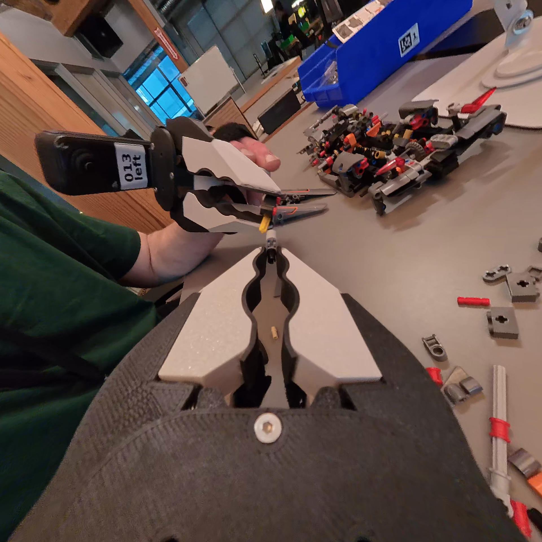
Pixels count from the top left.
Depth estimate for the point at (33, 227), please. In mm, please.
294 millimetres or so.

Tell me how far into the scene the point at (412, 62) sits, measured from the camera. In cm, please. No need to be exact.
The camera is 44 centimetres from the point at (412, 62).

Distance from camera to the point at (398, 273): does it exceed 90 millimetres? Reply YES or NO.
YES

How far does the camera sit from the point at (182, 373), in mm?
About 64 millimetres from the camera.

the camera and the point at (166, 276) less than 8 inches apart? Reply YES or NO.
NO

